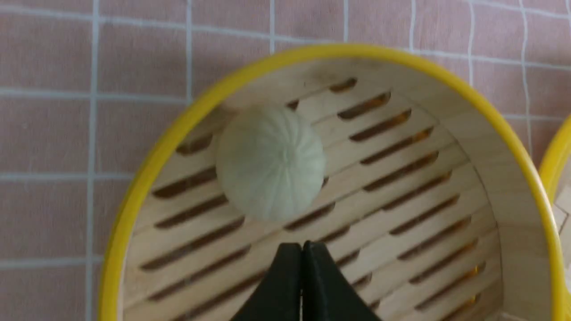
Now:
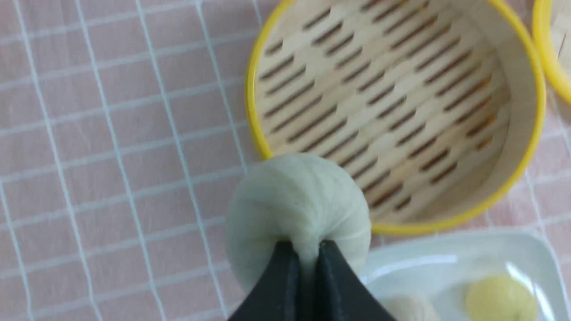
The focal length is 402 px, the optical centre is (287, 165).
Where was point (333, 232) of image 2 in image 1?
moved
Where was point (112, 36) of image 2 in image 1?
out of view
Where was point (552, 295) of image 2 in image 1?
out of view
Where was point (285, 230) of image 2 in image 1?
moved
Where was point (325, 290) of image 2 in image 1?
on the gripper
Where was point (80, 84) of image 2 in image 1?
out of view
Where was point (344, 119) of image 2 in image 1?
hidden
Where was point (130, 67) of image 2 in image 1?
out of view
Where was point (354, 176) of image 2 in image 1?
out of view
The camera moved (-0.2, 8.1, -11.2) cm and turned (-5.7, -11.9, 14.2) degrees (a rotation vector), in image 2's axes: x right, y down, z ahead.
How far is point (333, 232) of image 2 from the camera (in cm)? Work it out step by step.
Match in image 1: it moved, so can't triangulate
Estimated depth ≈ 11.5 cm
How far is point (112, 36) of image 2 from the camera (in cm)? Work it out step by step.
Match in image 1: out of view, so can't triangulate
Estimated depth ≈ 33.2 cm
